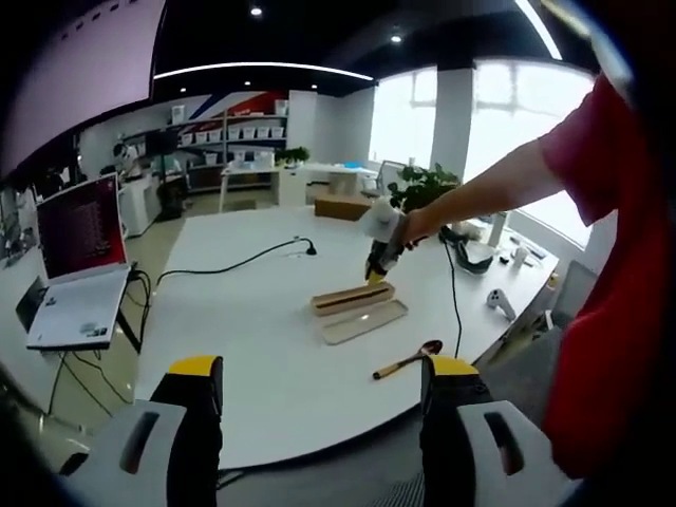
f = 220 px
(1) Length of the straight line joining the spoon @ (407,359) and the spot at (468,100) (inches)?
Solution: 123.9 in
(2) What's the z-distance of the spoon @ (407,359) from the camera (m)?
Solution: 0.412 m
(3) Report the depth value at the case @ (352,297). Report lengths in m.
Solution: 0.574 m
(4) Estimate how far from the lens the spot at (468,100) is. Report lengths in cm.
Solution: 193.7 cm
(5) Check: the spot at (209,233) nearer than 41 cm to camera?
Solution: no
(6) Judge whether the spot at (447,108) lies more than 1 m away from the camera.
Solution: yes
